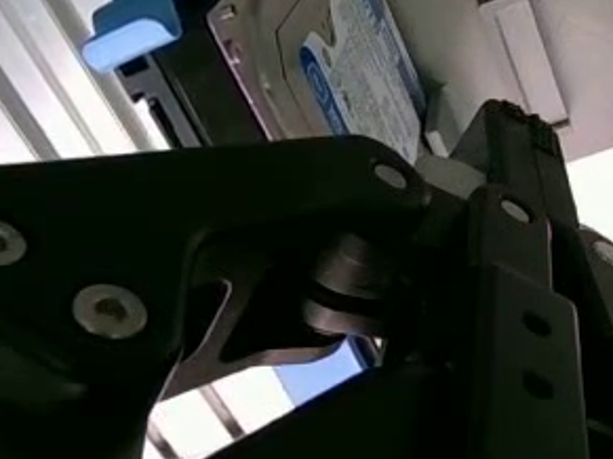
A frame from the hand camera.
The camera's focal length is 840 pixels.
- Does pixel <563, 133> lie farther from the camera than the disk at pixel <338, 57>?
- yep
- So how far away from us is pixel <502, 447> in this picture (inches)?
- Somewhere near 2.8 inches.
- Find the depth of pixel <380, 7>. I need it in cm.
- Pixel <380, 7> sits about 27.3 centimeters away.
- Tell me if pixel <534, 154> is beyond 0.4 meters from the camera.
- nope
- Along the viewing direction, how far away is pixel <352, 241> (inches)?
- Looks like 4.3 inches.
